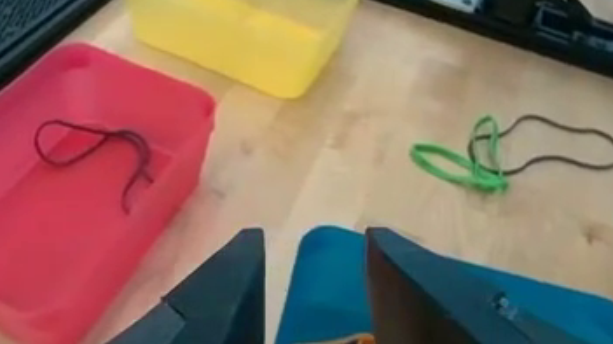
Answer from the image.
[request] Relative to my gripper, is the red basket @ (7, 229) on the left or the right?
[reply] Going by the photo, left.
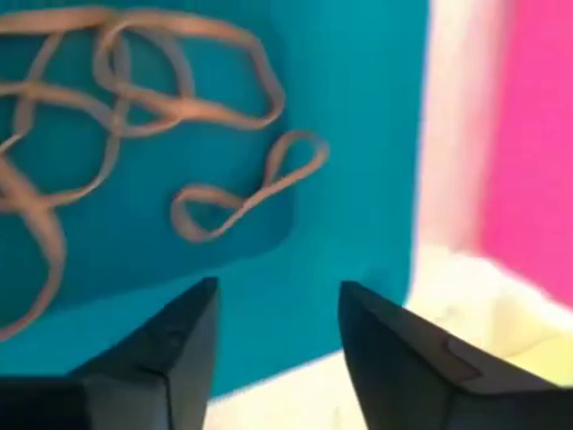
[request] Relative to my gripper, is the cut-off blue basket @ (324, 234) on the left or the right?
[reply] Going by the photo, right.
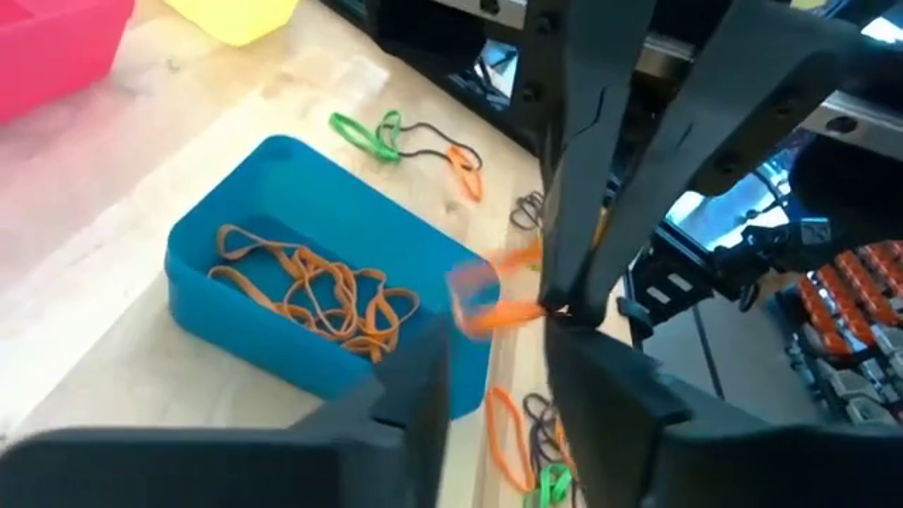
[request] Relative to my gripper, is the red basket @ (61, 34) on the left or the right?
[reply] Going by the photo, left.
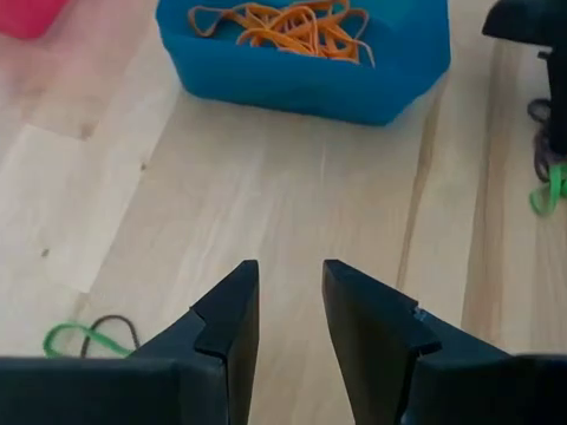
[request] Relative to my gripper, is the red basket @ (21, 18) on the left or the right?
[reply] Going by the photo, left.
